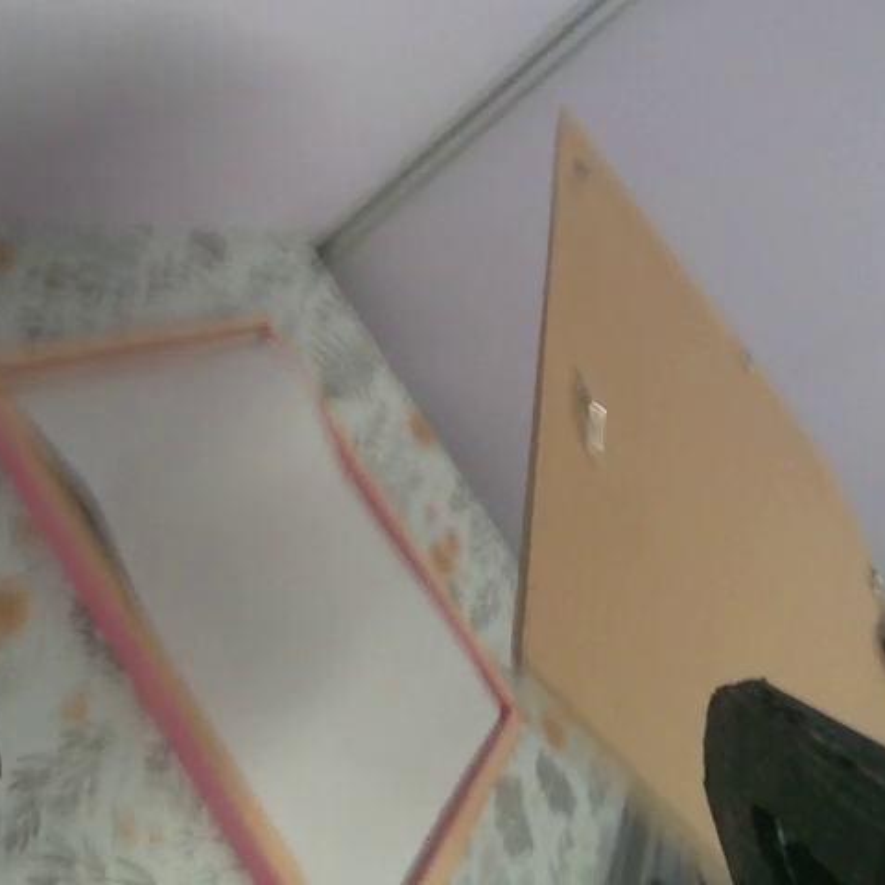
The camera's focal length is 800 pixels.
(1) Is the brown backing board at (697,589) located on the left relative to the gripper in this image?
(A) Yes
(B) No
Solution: B
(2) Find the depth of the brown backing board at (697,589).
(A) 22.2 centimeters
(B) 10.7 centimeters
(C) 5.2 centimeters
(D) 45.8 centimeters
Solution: A
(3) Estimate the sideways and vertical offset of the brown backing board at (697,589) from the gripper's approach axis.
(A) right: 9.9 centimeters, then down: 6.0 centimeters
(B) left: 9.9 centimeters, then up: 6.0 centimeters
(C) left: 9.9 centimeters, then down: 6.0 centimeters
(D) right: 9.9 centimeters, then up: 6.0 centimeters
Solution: A
